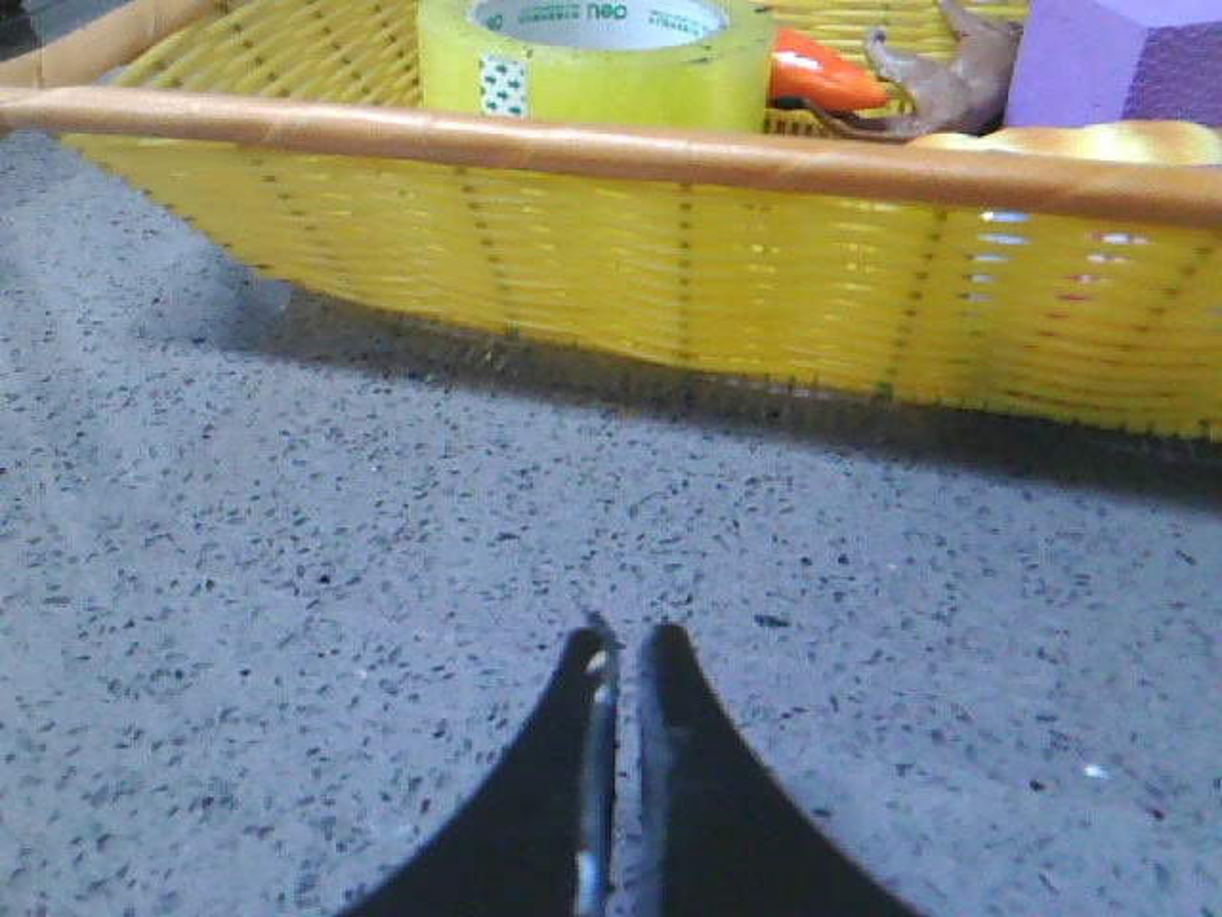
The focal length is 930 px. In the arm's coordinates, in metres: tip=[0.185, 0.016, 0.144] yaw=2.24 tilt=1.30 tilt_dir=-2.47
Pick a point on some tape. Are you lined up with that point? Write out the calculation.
Tape: at (596, 62)
Going straight down, the gripper lands at: (628, 861)
Offset right in the picture: about -0.003 m
Offset up in the picture: about 0.186 m
Picture right, in the arm's axes = (cos(yaw), sin(yaw)) = (cos(2.24), sin(2.24)) = (-0.620, 0.784)
Picture up, in the arm's axes = (-sin(yaw), cos(yaw)) = (-0.784, -0.620)
Move = offset right * picture right + offset up * picture up = -0.003 * (-0.620, 0.784) + 0.186 * (-0.784, -0.620) = (-0.144, -0.118) m
Target = tip + move = (0.185, 0.016) + (-0.144, -0.118) = (0.041, -0.102) m
Distance to move = sqrt((-0.144)^2 + (-0.118)^2) = 0.186 m
Lined up (within 0.02 m)? 0.186 >= 0.02, so no
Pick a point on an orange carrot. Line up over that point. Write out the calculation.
Orange carrot: at (808, 71)
Going straight down, the gripper lands at: (628, 861)
Offset right in the picture: about 0.073 m
Offset up in the picture: about 0.274 m
Picture right, in the arm's axes = (cos(yaw), sin(yaw)) = (cos(2.24), sin(2.24)) = (-0.620, 0.784)
Picture up, in the arm's axes = (-sin(yaw), cos(yaw)) = (-0.784, -0.620)
Move = offset right * picture right + offset up * picture up = 0.073 * (-0.620, 0.784) + 0.274 * (-0.784, -0.620) = (-0.260, -0.113) m
Target = tip + move = (0.185, 0.016) + (-0.260, -0.113) = (-0.075, -0.097) m
Distance to move = sqrt((-0.260)^2 + (-0.113)^2) = 0.283 m
Lined up already (within 0.02 m)? 0.283 >= 0.02, so no
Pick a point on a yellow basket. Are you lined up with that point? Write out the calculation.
Yellow basket: at (1016, 285)
Going straight down, the gripper lands at: (628, 861)
Offset right in the picture: about 0.075 m
Offset up in the picture: about 0.080 m
Picture right, in the arm's axes = (cos(yaw), sin(yaw)) = (cos(2.24), sin(2.24)) = (-0.620, 0.784)
Picture up, in the arm's axes = (-sin(yaw), cos(yaw)) = (-0.784, -0.620)
Move = offset right * picture right + offset up * picture up = 0.075 * (-0.620, 0.784) + 0.080 * (-0.784, -0.620) = (-0.109, 0.009) m
Target = tip + move = (0.185, 0.016) + (-0.109, 0.009) = (0.076, 0.025) m
Distance to move = sqrt((-0.109)^2 + 0.009^2) = 0.109 m
Lined up (within 0.02 m)? 0.109 >= 0.02, so no
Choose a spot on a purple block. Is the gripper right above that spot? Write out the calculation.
Purple block: at (1100, 62)
Going straight down, the gripper lands at: (628, 861)
Offset right in the picture: about 0.148 m
Offset up in the picture: about 0.218 m
Picture right, in the arm's axes = (cos(yaw), sin(yaw)) = (cos(2.24), sin(2.24)) = (-0.620, 0.784)
Picture up, in the arm's axes = (-sin(yaw), cos(yaw)) = (-0.784, -0.620)
Move = offset right * picture right + offset up * picture up = 0.148 * (-0.620, 0.784) + 0.218 * (-0.784, -0.620) = (-0.263, -0.019) m
Target = tip + move = (0.185, 0.016) + (-0.263, -0.019) = (-0.078, -0.003) m
Distance to move = sqrt((-0.263)^2 + (-0.019)^2) = 0.264 m
Lined up (within 0.02 m)? 0.264 >= 0.02, so no
